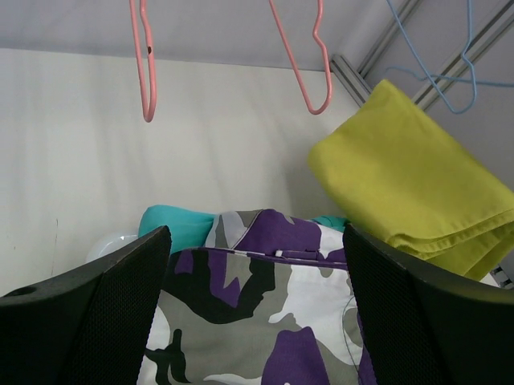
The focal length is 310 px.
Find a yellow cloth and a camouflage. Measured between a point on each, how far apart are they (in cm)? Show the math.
Yellow cloth: pixel (398, 176), depth ≈ 45.5 cm
Camouflage: pixel (258, 306), depth ≈ 28.4 cm
Difference across the image ≈ 24.1 cm
Depth difference = 45.5 − 28.4 = 17.1 cm
Straight-line distance = √(difference across the image² + depth difference²) = √(24.1² + 17.1²) = 29.6 cm
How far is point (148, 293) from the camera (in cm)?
11.8
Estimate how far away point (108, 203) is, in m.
0.474
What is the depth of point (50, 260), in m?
0.404
